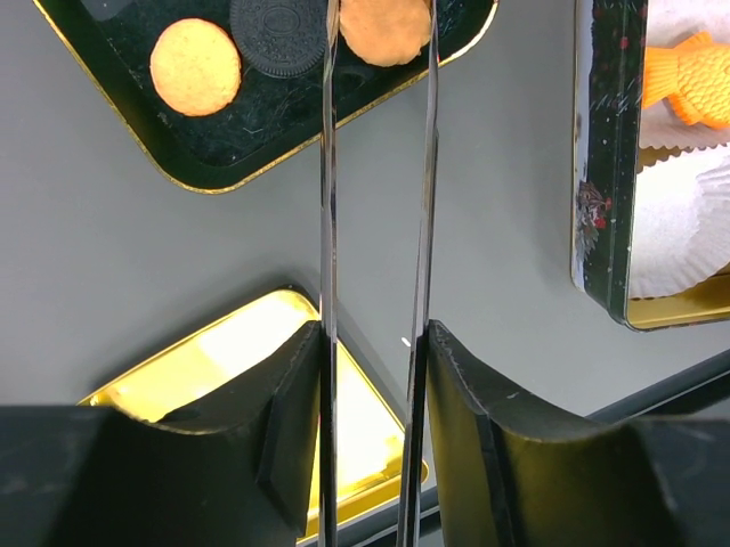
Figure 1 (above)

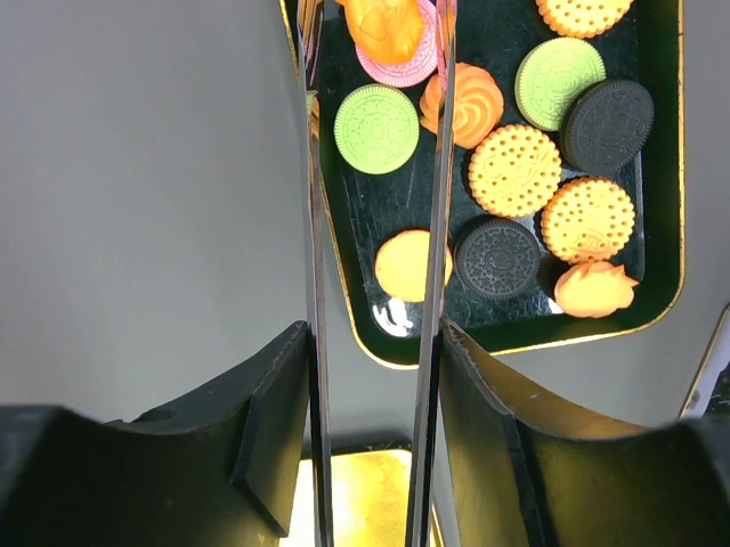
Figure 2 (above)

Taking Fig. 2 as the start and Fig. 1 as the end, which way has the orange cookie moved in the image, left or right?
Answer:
left
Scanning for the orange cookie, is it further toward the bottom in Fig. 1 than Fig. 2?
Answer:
no
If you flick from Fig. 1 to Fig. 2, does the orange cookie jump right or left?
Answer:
right
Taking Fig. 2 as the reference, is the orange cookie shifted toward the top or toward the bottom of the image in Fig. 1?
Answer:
toward the top
